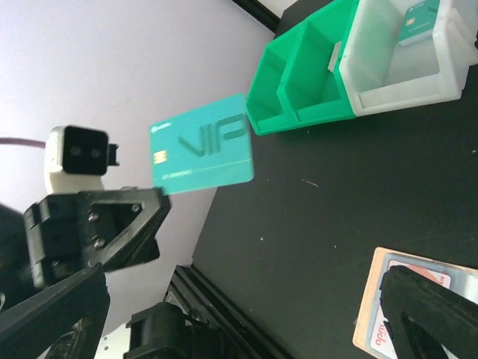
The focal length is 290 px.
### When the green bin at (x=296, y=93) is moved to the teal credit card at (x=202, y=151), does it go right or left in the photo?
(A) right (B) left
(B)

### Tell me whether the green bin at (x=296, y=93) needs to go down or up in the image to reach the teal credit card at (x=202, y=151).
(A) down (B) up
(A)

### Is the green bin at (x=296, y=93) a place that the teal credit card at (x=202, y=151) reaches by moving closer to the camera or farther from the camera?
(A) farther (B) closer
(A)

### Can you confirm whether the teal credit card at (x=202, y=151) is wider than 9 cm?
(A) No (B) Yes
(A)

